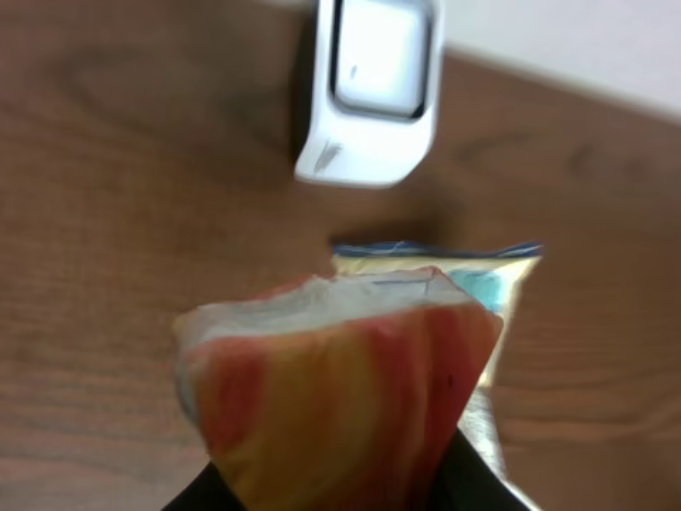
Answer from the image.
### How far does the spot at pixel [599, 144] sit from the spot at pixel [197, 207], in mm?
Approximately 403 millimeters

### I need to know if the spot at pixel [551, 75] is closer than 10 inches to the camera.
No

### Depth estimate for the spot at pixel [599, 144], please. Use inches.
Approximately 18.5 inches

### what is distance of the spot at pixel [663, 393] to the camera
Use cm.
Approximately 43.4 centimeters

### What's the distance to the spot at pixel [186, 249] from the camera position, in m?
Approximately 0.297 meters

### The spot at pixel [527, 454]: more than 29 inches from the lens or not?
No

